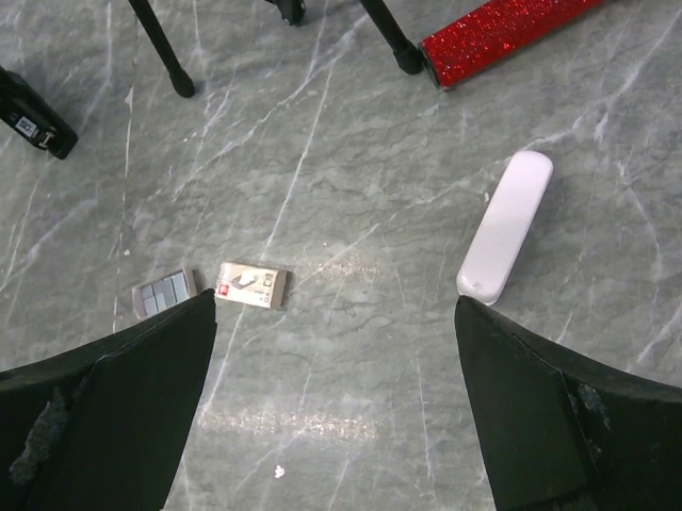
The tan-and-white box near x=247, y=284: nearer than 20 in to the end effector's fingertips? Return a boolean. True
